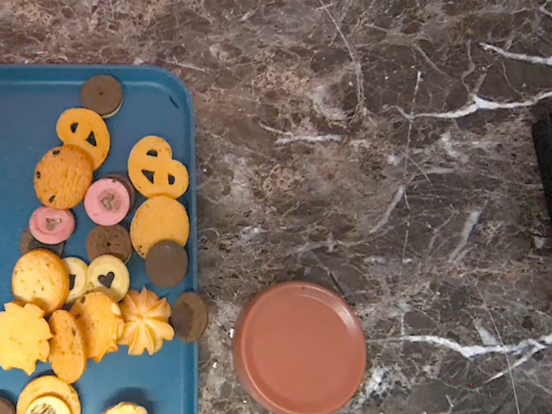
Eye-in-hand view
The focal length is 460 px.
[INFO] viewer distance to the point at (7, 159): 30.1 centimeters
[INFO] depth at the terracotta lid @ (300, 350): 30.5 centimeters
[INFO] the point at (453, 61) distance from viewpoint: 42.1 centimeters
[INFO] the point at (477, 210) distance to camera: 38.8 centimeters
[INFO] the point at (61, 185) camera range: 29.1 centimeters
